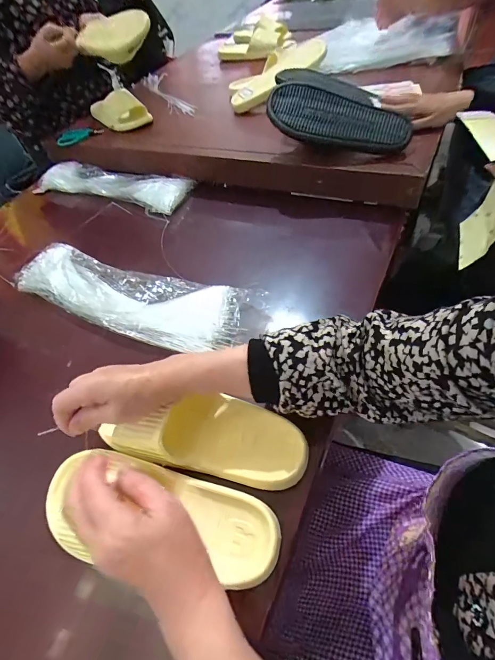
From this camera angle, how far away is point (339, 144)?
634mm

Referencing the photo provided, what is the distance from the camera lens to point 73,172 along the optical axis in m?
0.871

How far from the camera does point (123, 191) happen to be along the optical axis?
787 mm

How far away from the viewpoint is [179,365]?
357 mm

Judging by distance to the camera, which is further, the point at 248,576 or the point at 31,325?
the point at 31,325

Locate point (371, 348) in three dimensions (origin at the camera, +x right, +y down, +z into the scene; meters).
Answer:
(0.122, 0.019, 0.331)

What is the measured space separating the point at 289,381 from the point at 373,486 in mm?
316

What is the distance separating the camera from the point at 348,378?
0.365m

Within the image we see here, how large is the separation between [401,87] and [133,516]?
3.358 feet

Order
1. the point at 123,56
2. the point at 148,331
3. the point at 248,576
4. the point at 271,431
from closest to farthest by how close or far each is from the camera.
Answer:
the point at 248,576 < the point at 271,431 < the point at 148,331 < the point at 123,56

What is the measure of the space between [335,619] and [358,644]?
0.043m

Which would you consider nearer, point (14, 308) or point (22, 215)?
point (14, 308)

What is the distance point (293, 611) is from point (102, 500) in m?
0.424

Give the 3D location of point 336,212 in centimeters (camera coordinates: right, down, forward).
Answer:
(18.8, -25.1, 71.7)

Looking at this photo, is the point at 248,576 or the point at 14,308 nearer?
the point at 248,576

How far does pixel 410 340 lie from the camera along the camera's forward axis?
0.290 m

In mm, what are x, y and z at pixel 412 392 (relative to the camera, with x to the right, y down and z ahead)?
(150, 56, 305)

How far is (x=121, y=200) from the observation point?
80.8 centimetres

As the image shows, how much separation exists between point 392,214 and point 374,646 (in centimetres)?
70.5

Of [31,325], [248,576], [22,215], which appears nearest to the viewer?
[248,576]

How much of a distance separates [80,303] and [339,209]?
0.543m

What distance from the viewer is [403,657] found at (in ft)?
1.158

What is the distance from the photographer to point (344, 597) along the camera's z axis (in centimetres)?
48.2
